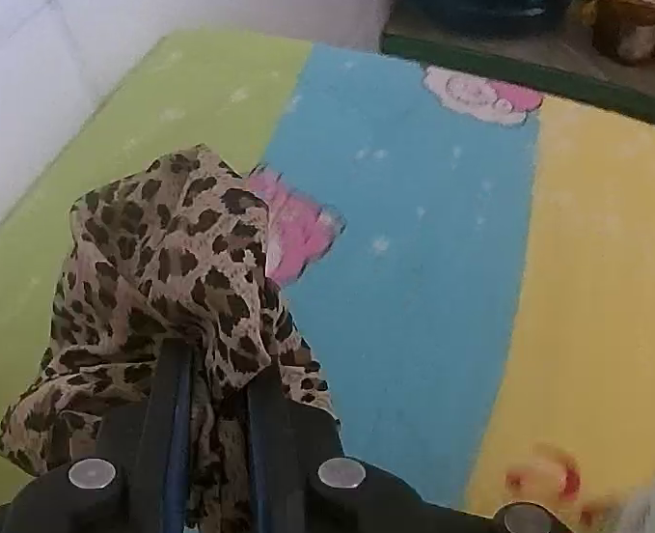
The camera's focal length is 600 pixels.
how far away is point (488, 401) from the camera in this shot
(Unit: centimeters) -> 20.5 cm
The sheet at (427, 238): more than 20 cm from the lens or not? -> Yep
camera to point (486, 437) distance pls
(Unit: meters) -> 0.198 m
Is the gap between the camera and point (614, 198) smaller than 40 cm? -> Yep
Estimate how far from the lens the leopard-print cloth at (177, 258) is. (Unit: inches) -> 4.4 in
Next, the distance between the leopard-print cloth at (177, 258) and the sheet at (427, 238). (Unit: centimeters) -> 15.1 cm
